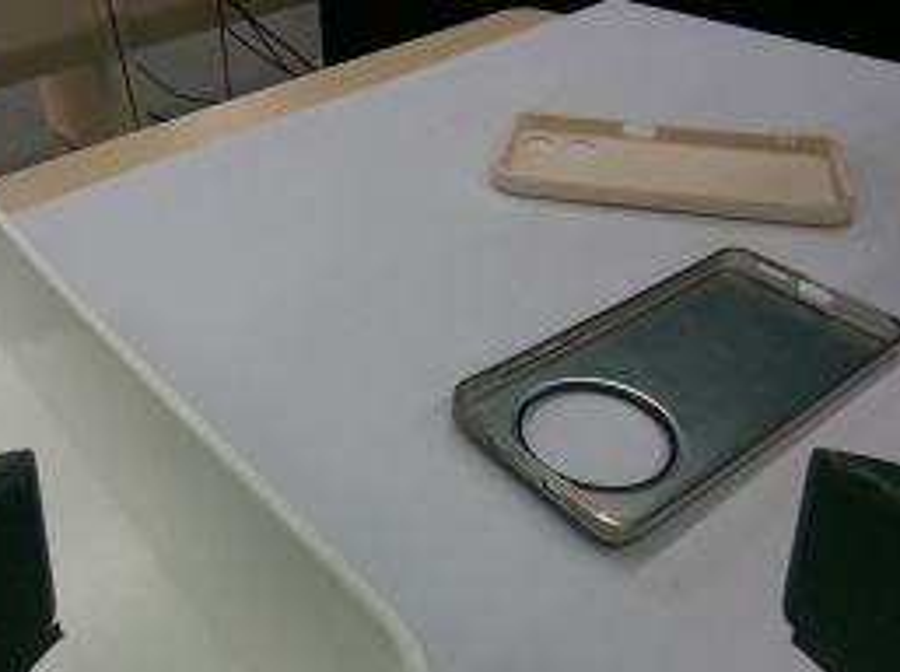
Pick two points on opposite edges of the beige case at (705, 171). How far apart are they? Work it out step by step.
Real size ≈ 17.1 cm
Opposite edges: (500, 154), (849, 183)
Apparent size = √((849 - 500)² + (183 - 154)²) = 350 px
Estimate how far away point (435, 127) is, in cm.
45.5
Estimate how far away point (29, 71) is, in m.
1.510
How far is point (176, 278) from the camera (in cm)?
34.9
